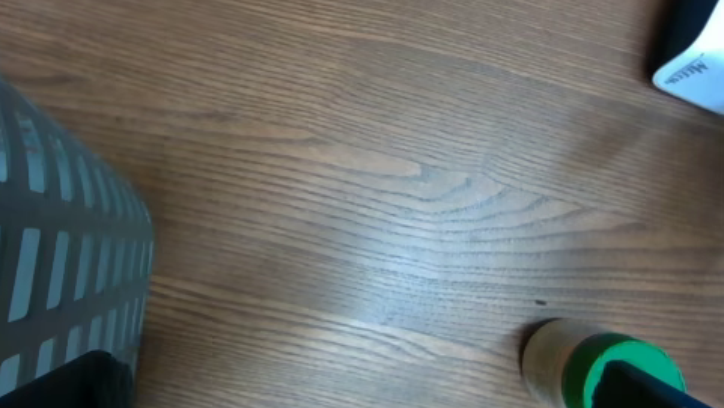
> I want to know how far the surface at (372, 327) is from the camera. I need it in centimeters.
The depth is 35.4 cm.
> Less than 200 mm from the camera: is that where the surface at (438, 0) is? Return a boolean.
False
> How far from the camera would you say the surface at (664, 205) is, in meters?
0.390 m or so.
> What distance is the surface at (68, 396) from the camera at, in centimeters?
The camera is 7.9 cm from the surface at (68, 396).
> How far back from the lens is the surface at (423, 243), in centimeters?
Approximately 36.4 cm.
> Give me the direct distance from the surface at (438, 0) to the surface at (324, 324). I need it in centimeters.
It comes to 26.3 cm.
